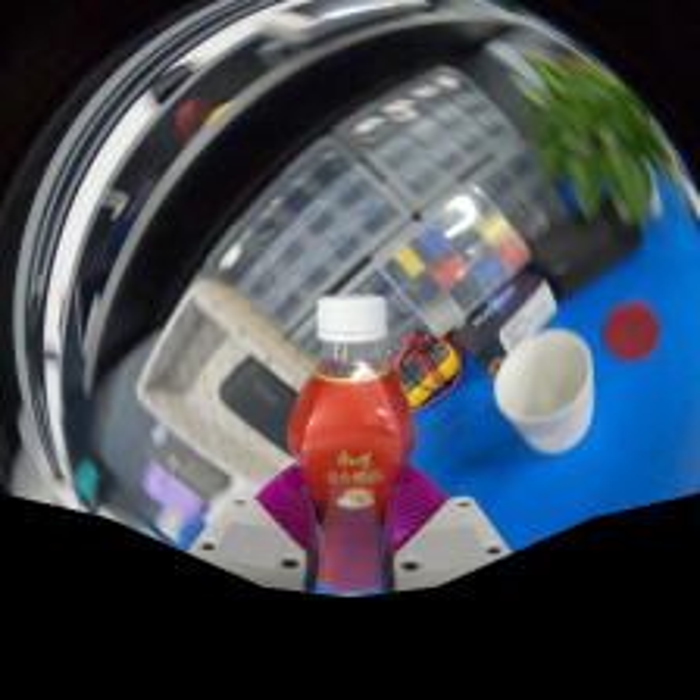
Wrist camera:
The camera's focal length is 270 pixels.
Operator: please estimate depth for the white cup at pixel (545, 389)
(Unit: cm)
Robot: Somewhere near 21.5 cm.
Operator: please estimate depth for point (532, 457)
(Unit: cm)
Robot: Somewhere near 20.1 cm.
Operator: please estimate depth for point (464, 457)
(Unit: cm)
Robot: Somewhere near 27.0 cm.
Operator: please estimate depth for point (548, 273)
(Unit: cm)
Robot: Somewhere near 27.3 cm.
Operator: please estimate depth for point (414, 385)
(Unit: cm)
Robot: Somewhere near 36.5 cm.
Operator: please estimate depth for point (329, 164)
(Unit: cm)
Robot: Somewhere near 32.2 cm.
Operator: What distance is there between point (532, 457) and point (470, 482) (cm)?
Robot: Approximately 7.2 cm.
